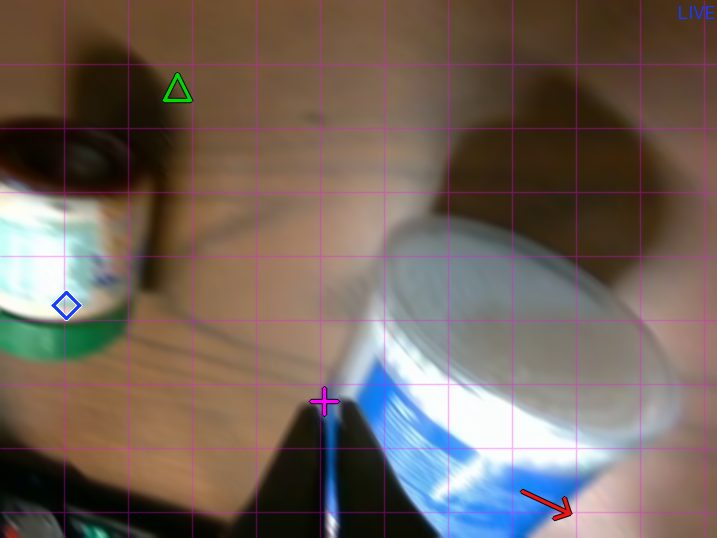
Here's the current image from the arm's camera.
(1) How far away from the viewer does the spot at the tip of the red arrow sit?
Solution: 19.8 cm.
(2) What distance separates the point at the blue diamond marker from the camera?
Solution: 17.5 cm.
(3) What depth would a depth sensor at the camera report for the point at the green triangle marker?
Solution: 18.6 cm.
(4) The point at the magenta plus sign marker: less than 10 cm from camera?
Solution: No.
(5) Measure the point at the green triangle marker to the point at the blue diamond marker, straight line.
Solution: 9.5 cm.
